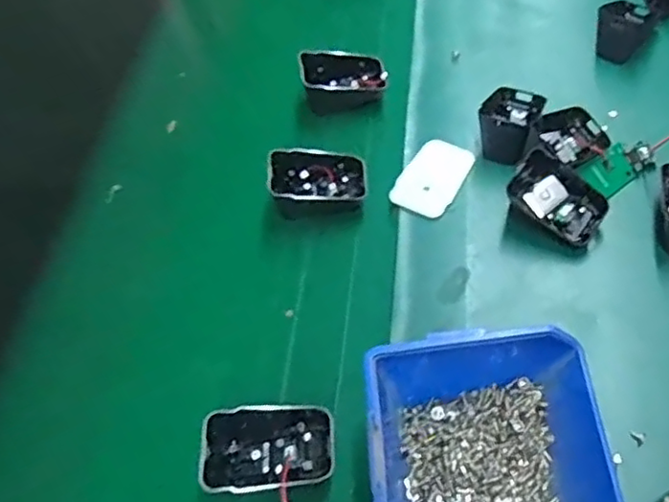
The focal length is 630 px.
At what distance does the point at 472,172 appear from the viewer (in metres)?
0.477

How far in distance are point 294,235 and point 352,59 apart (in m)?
0.160

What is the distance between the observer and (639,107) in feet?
1.627

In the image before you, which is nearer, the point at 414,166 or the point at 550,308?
the point at 550,308

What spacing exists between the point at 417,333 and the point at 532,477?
0.113 metres

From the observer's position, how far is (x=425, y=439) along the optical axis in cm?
36.7

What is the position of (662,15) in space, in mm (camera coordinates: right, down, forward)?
(300, -217, 529)

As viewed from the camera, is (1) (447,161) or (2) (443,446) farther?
(1) (447,161)

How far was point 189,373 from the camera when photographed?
1.587ft

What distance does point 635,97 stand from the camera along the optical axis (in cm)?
50.0

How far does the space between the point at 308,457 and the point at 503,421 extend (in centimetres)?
11.5

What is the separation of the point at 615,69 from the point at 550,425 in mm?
328

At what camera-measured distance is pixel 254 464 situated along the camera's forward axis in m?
0.384

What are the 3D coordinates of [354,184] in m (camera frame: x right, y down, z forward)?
(0.018, -0.051, 0.492)

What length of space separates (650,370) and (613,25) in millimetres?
299

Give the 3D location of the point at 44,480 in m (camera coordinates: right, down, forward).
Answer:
(-0.165, 0.135, 0.427)

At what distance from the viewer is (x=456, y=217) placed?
1.506 feet

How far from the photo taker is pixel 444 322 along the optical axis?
0.413 meters

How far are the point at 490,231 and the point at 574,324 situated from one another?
91 millimetres

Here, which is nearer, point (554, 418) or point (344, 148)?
point (554, 418)

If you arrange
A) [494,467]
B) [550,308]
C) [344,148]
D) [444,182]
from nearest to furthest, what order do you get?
[494,467]
[550,308]
[444,182]
[344,148]

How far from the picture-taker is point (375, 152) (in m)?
0.511

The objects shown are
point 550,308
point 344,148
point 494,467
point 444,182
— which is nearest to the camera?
point 494,467
